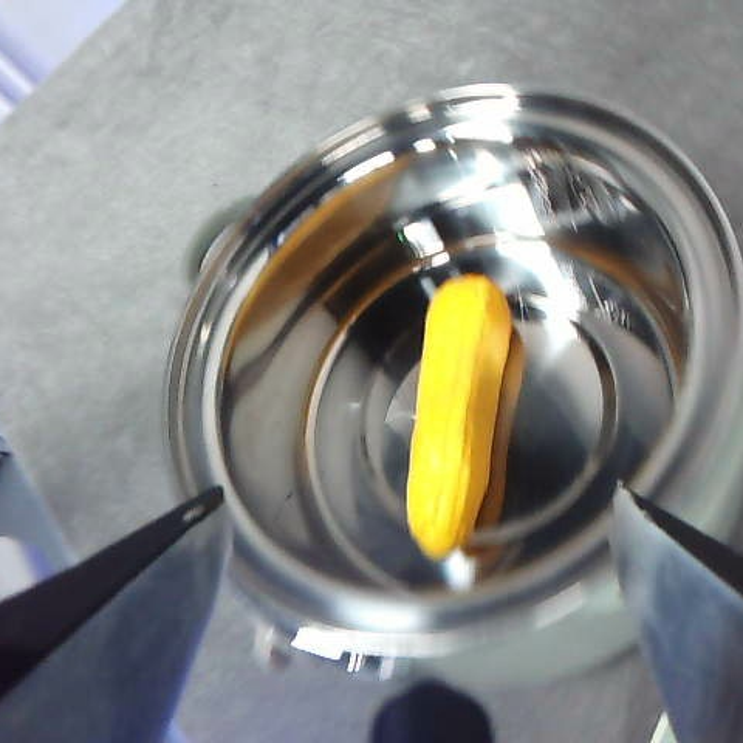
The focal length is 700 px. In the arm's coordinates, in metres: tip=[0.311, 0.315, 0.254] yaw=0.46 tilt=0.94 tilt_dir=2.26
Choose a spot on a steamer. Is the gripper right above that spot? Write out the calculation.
Steamer: at (455, 387)
Going straight down, the gripper lands at: (512, 614)
Gap right in the picture ≈ -0.027 m
Gap up in the picture ≈ 0.108 m
Picture right, in the arm's axes = (cos(yaw), sin(yaw)) = (cos(0.46), sin(0.46)) = (0.896, 0.444)
Picture up, in the arm's axes = (-sin(yaw), cos(yaw)) = (-0.444, 0.896)
Move = gap right × picture right + gap up × picture up = -0.027 × (0.896, 0.444) + 0.108 × (-0.444, 0.896) = (-0.072, 0.085) m
Goal = tip + move = (0.311, 0.315) + (-0.072, 0.085) = (0.239, 0.400) m
Length of the move = √((-0.072)² + 0.085²) = 0.111 m
Lined up (within 0.02 m)? 0.111 ≥ 0.02, so no
